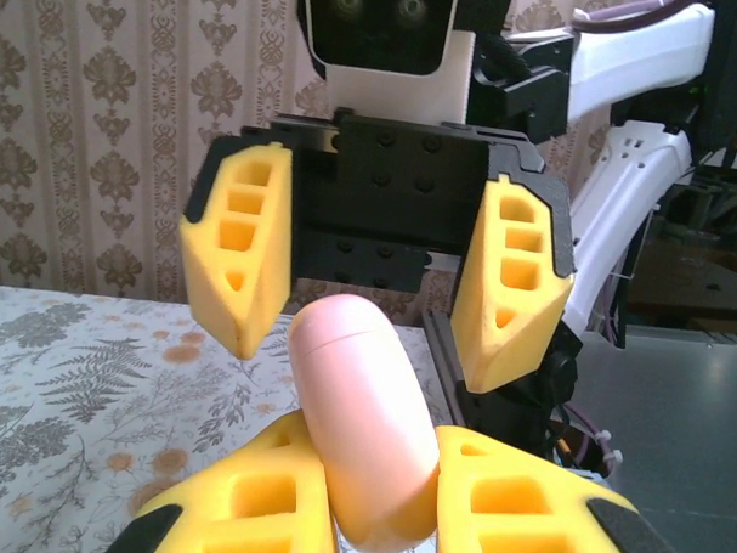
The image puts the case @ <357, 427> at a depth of three inches.
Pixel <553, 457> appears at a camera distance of eighteen inches.
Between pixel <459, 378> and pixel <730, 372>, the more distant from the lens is pixel <730, 372>.
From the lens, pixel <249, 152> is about six inches away.
